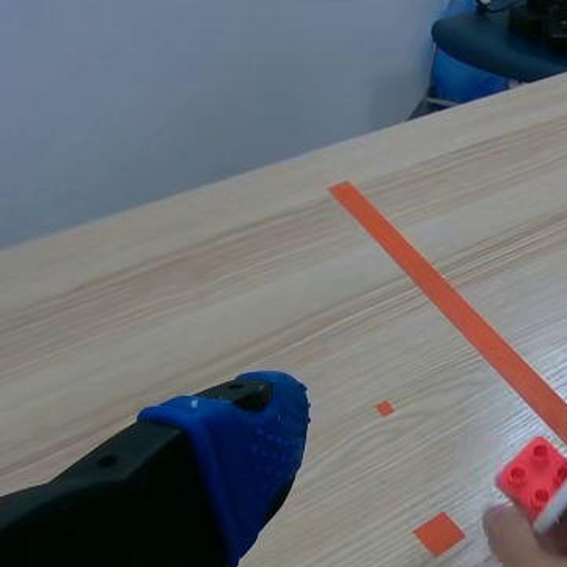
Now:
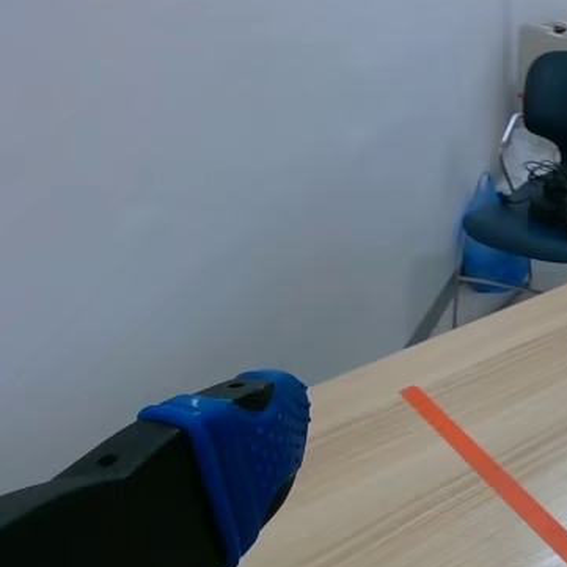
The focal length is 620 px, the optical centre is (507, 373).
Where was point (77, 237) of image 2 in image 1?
out of view
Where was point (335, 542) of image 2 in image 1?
[239, 346]
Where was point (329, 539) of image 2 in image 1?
[232, 342]
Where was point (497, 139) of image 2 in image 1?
out of view
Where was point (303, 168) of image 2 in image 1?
out of view
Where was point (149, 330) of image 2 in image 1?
[50, 120]
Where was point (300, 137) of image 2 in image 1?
out of view
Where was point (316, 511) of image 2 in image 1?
[220, 312]
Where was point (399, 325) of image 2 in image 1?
hidden
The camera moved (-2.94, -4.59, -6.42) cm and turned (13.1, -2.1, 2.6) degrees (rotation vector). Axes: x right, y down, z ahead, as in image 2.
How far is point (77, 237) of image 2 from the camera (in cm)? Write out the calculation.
Same point in image 1: out of view, so can't triangulate
Depth: about 77.6 cm
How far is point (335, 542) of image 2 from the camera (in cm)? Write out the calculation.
Same point in image 1: (239, 346)
Lens distortion: small
Corrected for the turn = (239, 346) rotated by (-13.1, 2.1, -2.6) degrees = (263, 500)
Disparity in x = 263 - 335 = -72 px
Pixels from centre = 263 - 507 = -244 px
Depth = (focal length * move right - pixels from centre * move ahead) / disparity = (620 * (-2.94) - (-244) * (-6.42)) / (-72) = (-1822.8 - 1566.48) / (-72) = -3389.28 / (-72) = 47.1 cm
